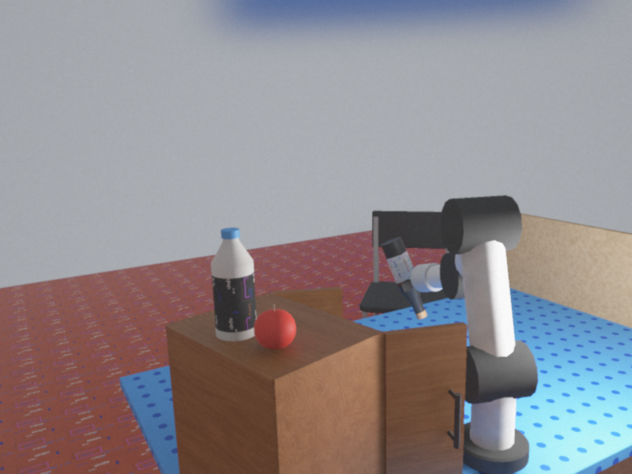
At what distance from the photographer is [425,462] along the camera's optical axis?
39.66 inches

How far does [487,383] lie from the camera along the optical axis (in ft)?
3.410

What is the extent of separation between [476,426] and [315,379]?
0.436m

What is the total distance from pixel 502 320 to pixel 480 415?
0.193 metres

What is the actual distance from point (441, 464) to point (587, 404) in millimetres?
501

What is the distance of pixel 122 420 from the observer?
103.64 inches

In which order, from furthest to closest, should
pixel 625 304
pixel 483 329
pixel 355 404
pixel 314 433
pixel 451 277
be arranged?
pixel 625 304 → pixel 451 277 → pixel 483 329 → pixel 355 404 → pixel 314 433

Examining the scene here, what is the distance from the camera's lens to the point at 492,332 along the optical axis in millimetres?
1064

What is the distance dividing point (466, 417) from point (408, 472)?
0.323 meters

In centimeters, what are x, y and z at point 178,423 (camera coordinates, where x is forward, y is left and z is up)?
(103.1, 25.0, -33.9)

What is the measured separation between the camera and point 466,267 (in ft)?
3.599

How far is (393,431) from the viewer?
3.211 feet

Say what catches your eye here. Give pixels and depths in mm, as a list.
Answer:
- bottle (233, 288): 906 mm

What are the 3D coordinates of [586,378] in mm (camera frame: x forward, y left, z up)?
(1434, -686, -359)

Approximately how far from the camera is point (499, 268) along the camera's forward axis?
1.075 metres

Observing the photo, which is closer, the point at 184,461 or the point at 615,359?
the point at 184,461

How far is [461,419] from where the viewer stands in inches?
39.58

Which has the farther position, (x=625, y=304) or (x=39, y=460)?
(x=39, y=460)
